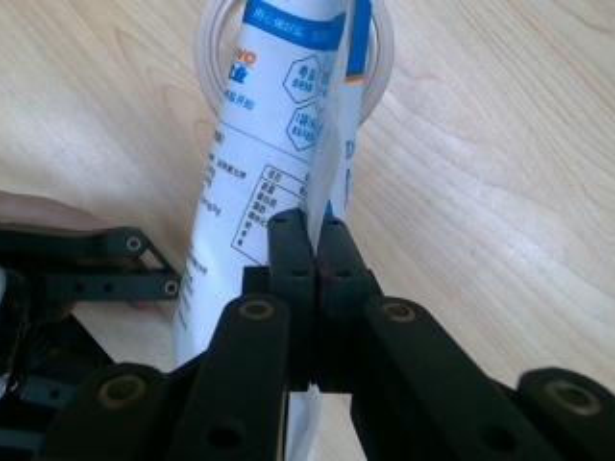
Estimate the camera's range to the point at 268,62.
0.121 m
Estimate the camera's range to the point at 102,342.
0.251 m
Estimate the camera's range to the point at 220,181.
0.140 m
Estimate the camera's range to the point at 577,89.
0.269 m
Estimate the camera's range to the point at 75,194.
0.248 m
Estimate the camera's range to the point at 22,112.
0.244 m
